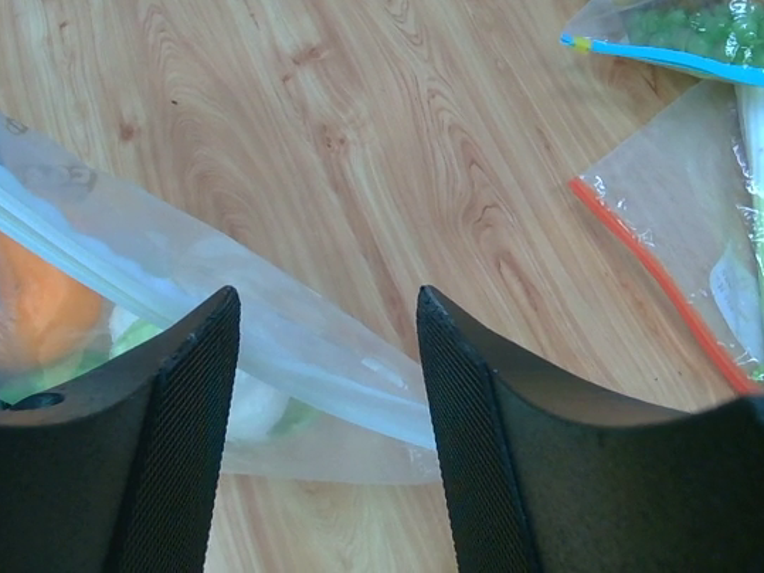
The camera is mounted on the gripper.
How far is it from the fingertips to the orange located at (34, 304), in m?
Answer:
0.194m.
